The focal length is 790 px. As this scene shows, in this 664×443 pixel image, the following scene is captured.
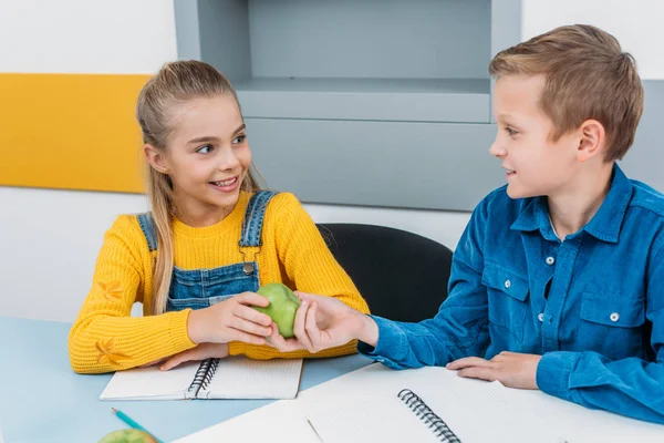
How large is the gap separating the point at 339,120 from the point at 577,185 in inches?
40.1

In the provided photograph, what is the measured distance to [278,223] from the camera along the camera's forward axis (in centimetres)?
151

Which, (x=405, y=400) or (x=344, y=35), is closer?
(x=405, y=400)

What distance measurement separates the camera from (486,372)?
3.79 feet

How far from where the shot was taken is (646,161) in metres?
1.93

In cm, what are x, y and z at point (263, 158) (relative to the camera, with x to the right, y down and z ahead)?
(-20, -18, 229)

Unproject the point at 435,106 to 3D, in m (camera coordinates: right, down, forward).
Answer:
(0.27, -0.30, 2.05)

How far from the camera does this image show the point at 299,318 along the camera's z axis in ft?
3.82

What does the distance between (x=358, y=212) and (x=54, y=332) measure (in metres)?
1.04

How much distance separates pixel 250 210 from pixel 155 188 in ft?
0.64

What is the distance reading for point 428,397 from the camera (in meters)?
1.09

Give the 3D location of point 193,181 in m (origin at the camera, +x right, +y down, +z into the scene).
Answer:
(-0.26, -0.08, 1.47)

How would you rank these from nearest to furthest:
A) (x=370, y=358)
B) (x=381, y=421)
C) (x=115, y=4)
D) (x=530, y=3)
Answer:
(x=381, y=421) → (x=370, y=358) → (x=530, y=3) → (x=115, y=4)

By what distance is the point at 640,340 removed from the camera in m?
1.22

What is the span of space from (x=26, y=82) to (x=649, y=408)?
2201 millimetres

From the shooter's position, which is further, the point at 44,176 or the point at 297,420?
the point at 44,176

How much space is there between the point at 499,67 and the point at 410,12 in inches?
44.0

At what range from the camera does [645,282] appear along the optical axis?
119cm

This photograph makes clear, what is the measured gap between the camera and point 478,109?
6.60ft

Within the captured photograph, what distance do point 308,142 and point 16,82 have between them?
3.46 ft

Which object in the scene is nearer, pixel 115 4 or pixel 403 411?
pixel 403 411

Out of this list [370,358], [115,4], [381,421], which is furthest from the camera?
[115,4]

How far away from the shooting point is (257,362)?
1.26m
